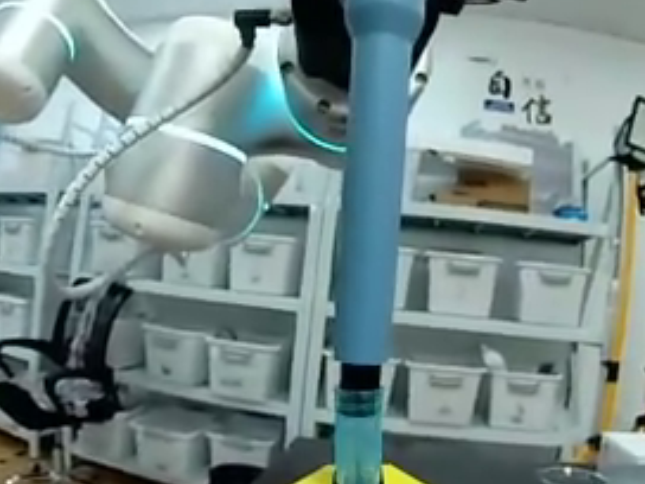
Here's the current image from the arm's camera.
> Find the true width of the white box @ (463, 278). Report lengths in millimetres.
Approx. 246 mm.
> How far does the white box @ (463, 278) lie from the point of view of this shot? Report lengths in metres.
Approx. 1.869 m.
